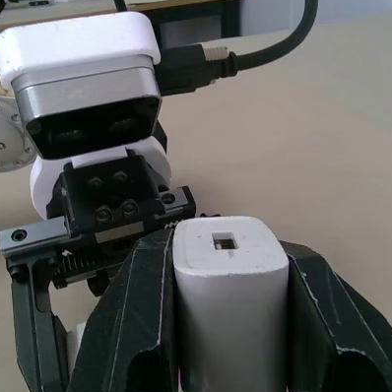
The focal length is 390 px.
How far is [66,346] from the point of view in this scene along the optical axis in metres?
0.131

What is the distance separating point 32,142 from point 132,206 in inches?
1.72

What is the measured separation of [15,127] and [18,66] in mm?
115

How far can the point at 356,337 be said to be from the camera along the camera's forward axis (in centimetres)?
6.0

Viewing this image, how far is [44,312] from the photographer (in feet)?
0.451

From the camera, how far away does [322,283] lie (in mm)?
69

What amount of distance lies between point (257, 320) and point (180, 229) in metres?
0.026

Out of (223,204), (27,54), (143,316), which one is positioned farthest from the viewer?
(223,204)

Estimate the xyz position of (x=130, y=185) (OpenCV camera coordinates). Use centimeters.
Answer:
(-2.6, -0.4, 15.4)

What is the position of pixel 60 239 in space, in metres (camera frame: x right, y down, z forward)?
(-0.050, 0.016, 0.145)

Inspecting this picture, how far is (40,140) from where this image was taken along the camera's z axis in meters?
0.120

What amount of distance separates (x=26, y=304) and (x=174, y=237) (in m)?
0.082

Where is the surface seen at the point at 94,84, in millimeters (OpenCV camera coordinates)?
(-28, -31, 109)

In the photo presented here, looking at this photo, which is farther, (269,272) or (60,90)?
(60,90)

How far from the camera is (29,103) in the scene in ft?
0.348

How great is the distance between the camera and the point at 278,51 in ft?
0.493

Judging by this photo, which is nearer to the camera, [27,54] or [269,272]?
[269,272]

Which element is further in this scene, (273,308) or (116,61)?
(116,61)

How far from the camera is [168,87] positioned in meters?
0.134

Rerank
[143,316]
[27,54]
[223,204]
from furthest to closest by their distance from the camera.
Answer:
1. [223,204]
2. [27,54]
3. [143,316]

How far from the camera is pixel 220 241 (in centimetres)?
8.2

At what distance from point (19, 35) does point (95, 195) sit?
0.063 m
